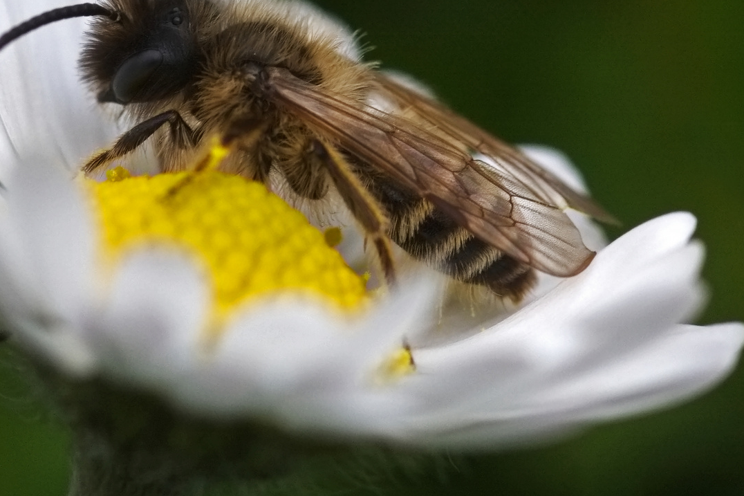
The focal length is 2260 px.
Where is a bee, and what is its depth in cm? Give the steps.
Position in the image: (317, 126)
Edge pixels: (48, 11), (585, 262)
Apparent size = sqrt((585 - 48)**2 + (262 - 11)**2) = 593 px
Physical size ~ 1.2 cm
Distance = focal length * physical size / apparent size = 2260 * 1.2 / 593 = 4.6 cm
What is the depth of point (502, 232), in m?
0.04
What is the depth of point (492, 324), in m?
0.04
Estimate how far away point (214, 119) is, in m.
0.04
